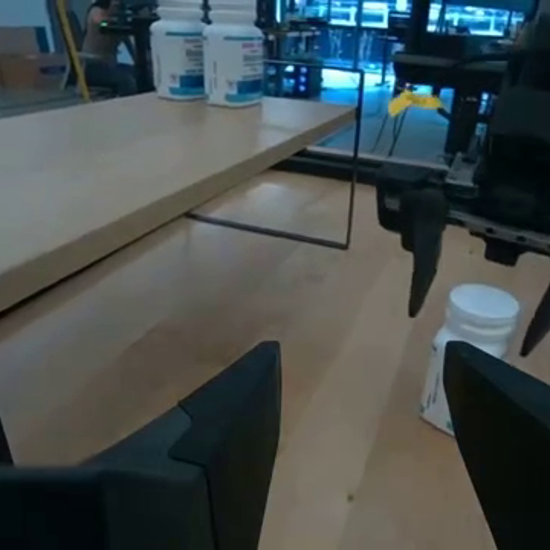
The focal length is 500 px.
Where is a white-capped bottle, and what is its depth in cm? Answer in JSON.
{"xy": [231, 35], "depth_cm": 40.3}
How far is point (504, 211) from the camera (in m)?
0.318
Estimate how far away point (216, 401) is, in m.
0.076
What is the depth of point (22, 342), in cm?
35.5
